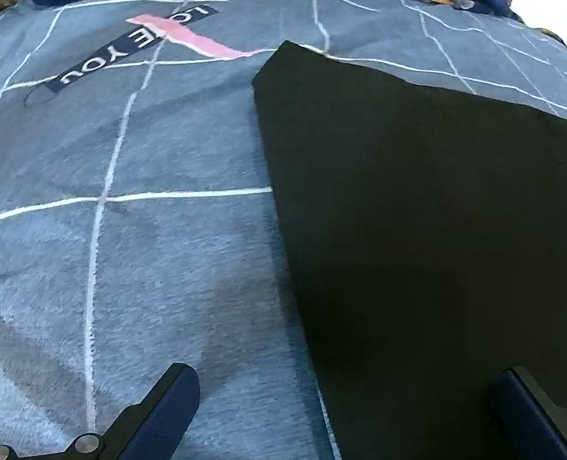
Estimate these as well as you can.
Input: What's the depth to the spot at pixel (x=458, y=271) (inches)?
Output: ~5.2 in
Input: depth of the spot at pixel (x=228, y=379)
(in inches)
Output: ~4.6 in
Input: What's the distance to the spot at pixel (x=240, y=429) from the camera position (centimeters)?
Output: ~10.9 cm
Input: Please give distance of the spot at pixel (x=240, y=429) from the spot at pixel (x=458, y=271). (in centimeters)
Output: ~10.3 cm
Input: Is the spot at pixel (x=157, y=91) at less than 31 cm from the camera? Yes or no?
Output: Yes
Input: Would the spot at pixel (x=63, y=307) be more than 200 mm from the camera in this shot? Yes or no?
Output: No
